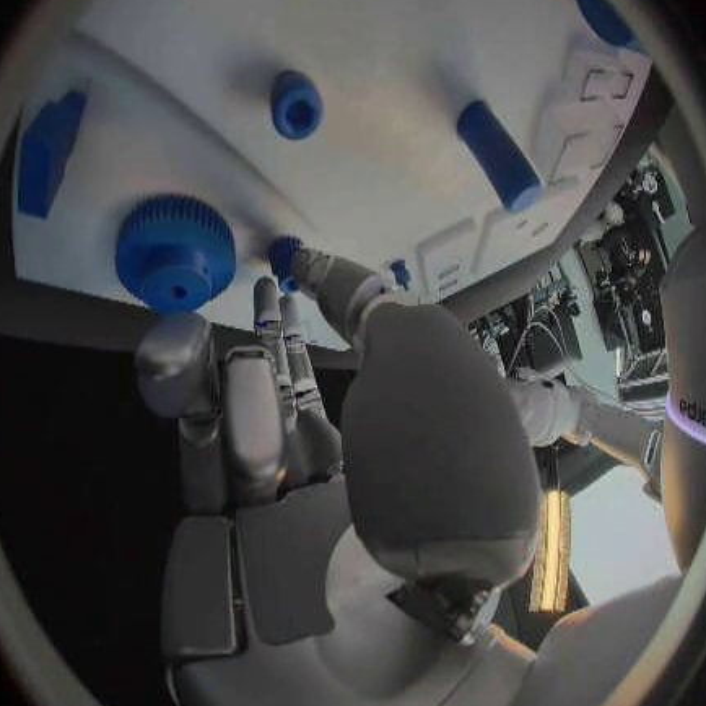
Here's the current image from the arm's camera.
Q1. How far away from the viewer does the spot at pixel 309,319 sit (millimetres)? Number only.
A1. 230

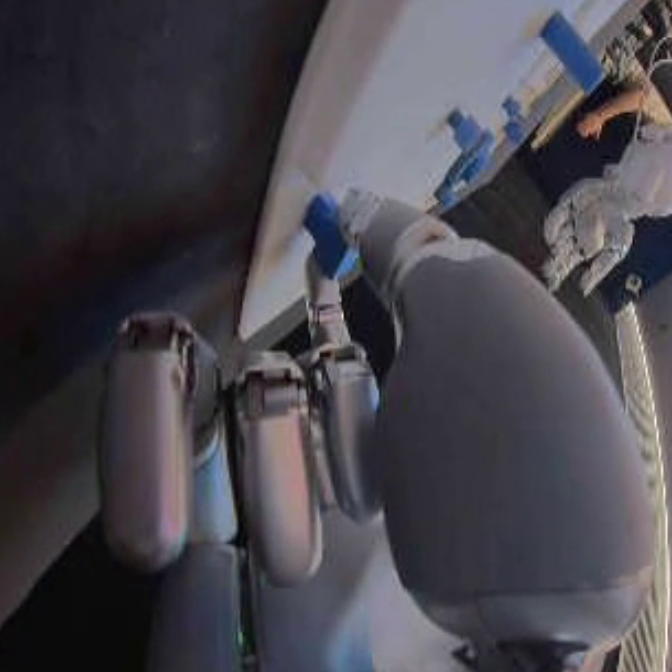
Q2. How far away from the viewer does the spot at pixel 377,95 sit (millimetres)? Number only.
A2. 79

